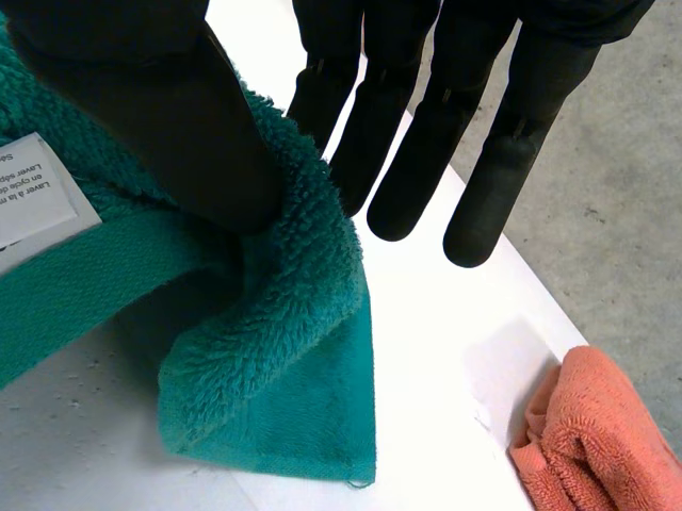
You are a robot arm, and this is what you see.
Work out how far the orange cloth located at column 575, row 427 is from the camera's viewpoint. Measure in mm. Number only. 239
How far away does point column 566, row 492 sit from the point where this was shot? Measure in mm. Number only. 252
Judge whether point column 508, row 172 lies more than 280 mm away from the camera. No.
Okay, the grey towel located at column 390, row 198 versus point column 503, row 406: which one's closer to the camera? Can't see any grey towel.
